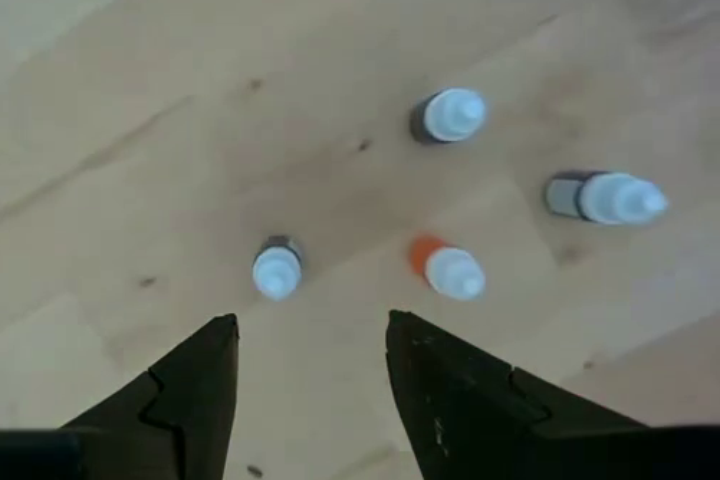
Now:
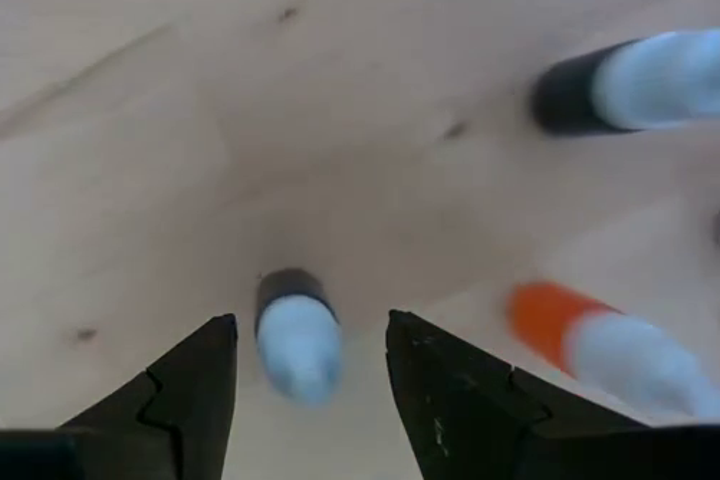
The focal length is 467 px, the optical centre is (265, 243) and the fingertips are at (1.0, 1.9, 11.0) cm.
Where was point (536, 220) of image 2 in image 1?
[420, 197]
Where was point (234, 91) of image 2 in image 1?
[229, 132]
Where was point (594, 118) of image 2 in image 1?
[426, 136]
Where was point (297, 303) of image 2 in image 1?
[276, 252]
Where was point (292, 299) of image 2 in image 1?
[273, 250]
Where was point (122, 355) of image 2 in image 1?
[174, 295]
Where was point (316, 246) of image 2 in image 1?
[288, 220]
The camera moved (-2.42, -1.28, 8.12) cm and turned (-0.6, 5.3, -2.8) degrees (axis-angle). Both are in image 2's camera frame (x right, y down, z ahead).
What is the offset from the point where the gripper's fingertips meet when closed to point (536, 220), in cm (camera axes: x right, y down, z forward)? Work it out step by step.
Same point in image 1: (420, 197)
Lens distortion: small
With the camera's turn undone = (420, 197) rotated by (0.6, -5.3, 2.8) degrees = (376, 200)
Parallax in x = 376 - 536 = -160 px
Pixels from centre = 376 - 265 = 111 px
Depth = (focal length * move right - pixels from centre * move ahead) / parallax = (467 * (-2.42) - 111 * 8.12) / (-160) = (-1130.14 - 901.32) / (-160) = -2031.46 / (-160) = 12.7 cm
Right of the camera = (x - centre x) * depth / focal length = (536 - 265) * 12.7 / 467 = 7.4 cm
Down from the camera = (y - centre y) * depth / focal length = (220 - 243) * 12.7 / 467 = -0.6 cm
Offset = (right, down, depth) - fingertips = (7.4, -0.6, 12.7) - (1.0, 1.9, 11.0) = (6.4, -2.5, 1.7) cm
Between the fingers? no
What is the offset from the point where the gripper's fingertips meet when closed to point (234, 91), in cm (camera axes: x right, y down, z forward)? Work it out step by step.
Same point in image 1: (229, 132)
Lens distortion: small
With the camera's turn undone = (229, 132) rotated by (0.6, -5.3, 2.8) degrees = (191, 123)
Parallax in x = 191 - 234 = -43 px
Pixels from centre = 191 - 265 = -74 px
Depth = (focal length * move right - pixels from centre * move ahead) / parallax = (467 * (-2.42) - (-74) * 8.12) / (-43) = (-1130.14 - (-600.88)) / (-43) = -529.26 / (-43) = 12.3 cm
Right of the camera = (x - centre x) * depth / focal length = (234 - 265) * 12.3 / 467 = -0.8 cm
Down from the camera = (y - centre y) * depth / focal length = (91 - 243) * 12.3 / 467 = -4.0 cm
Offset = (right, down, depth) - fingertips = (-0.8, -4.0, 12.3) - (1.0, 1.9, 11.0) = (-1.8, -5.9, 1.3) cm
Between the fingers? no
